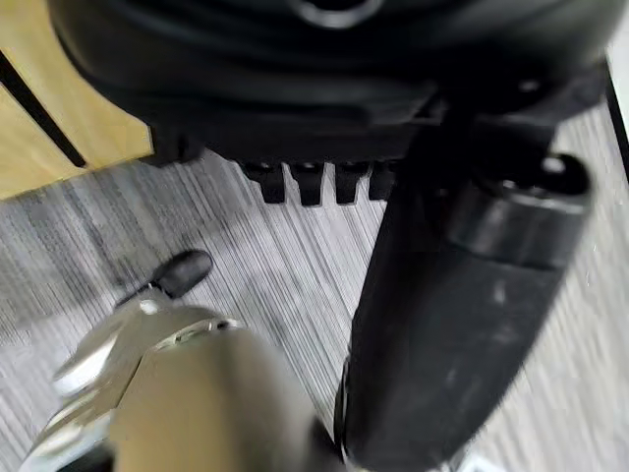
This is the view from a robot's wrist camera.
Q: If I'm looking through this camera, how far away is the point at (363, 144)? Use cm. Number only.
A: 6.0
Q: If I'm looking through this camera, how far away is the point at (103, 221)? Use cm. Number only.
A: 54.3
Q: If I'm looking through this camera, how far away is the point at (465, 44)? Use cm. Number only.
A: 4.1
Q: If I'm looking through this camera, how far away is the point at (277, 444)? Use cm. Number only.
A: 11.1
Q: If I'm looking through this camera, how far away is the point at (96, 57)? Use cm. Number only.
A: 4.6
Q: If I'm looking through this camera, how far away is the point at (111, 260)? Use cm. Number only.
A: 54.7
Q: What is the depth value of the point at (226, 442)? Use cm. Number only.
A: 11.1
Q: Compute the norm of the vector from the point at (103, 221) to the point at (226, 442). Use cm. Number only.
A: 58.7
